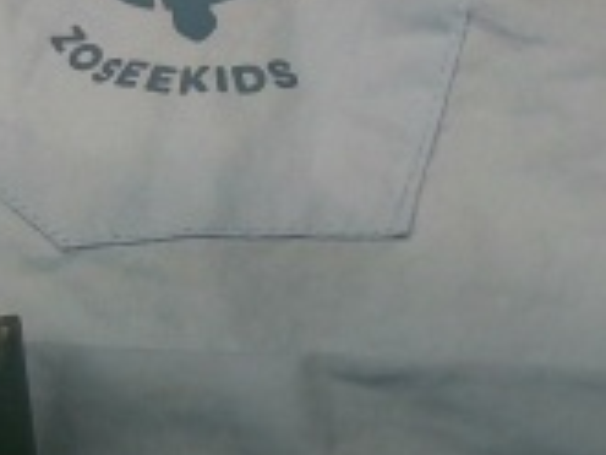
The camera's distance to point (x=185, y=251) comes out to 11.2 cm.
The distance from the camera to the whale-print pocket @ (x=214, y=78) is 12.8 cm.
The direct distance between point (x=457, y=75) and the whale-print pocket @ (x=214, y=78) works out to 3.8 cm.
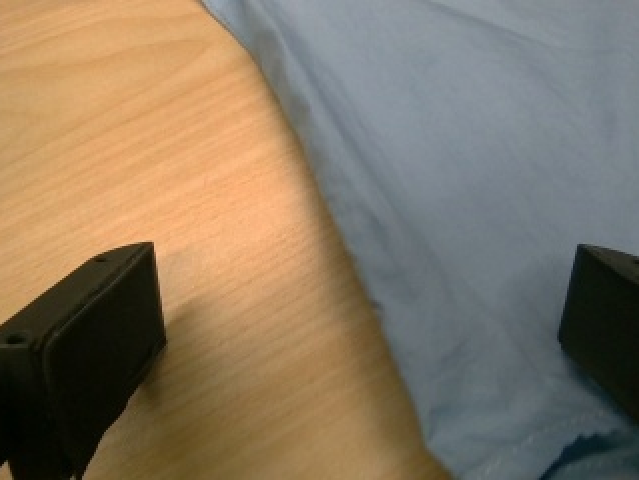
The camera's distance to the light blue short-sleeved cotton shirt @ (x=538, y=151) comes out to 12.2 cm.
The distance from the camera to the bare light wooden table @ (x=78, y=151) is 12.0 cm.
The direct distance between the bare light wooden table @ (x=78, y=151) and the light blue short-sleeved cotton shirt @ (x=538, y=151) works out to 12.9 cm.
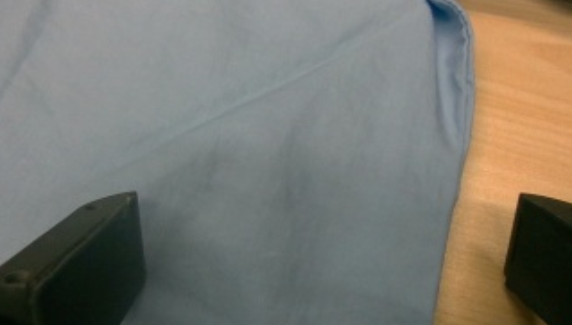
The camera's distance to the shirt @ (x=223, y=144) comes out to 11.5 cm.
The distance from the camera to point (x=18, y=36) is 14.0 cm.
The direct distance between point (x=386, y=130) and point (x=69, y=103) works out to 9.9 cm.
